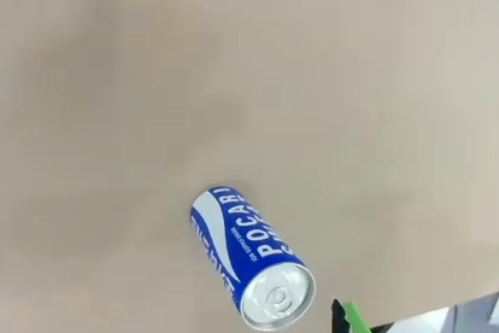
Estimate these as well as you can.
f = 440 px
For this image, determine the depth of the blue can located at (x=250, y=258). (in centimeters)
27.4 cm.
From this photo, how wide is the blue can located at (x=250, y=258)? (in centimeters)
4.6 cm.
